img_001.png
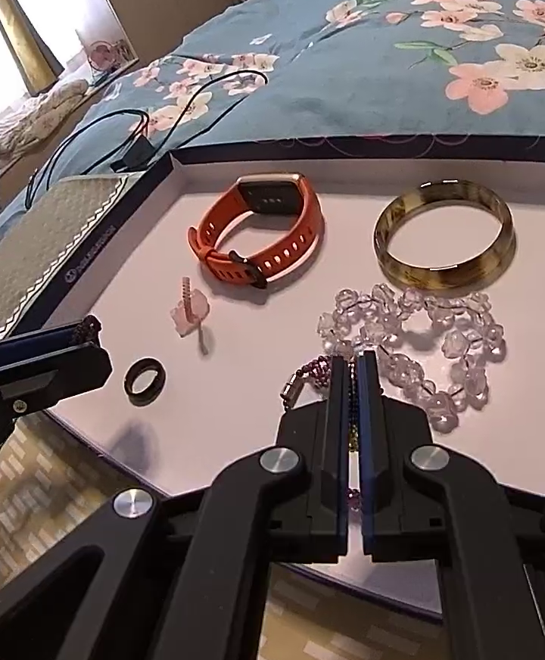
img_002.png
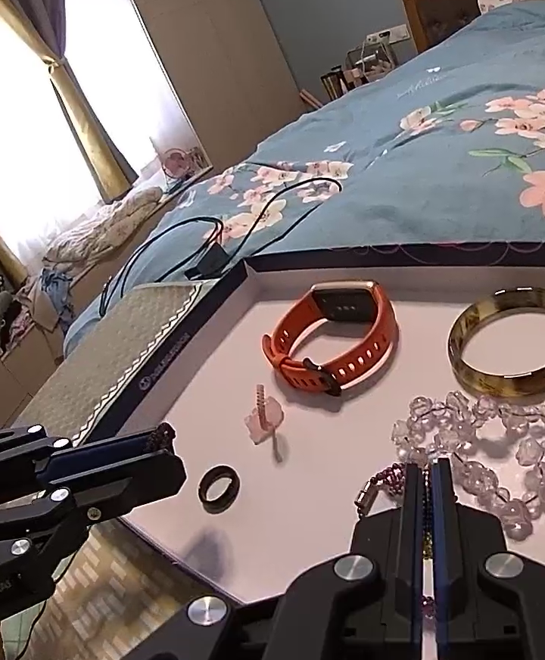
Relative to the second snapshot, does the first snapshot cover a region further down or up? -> down
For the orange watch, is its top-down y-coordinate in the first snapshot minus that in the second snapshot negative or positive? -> negative
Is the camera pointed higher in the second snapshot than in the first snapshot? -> yes
